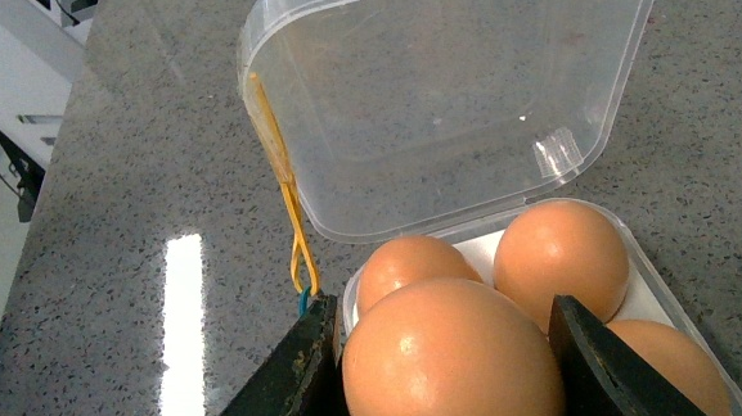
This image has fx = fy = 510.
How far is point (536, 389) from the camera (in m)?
0.08
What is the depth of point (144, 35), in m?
0.41
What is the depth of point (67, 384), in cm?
21.1
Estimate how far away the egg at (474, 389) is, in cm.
8.2
